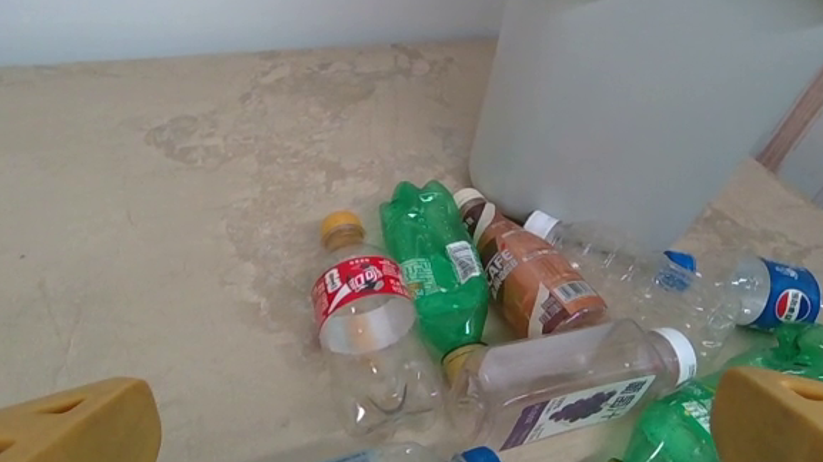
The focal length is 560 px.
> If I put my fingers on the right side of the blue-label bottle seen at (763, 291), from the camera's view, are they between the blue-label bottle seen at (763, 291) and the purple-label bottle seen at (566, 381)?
no
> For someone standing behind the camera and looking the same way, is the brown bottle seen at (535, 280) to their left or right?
right
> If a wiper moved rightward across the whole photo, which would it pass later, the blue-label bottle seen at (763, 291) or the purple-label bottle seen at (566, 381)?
the blue-label bottle
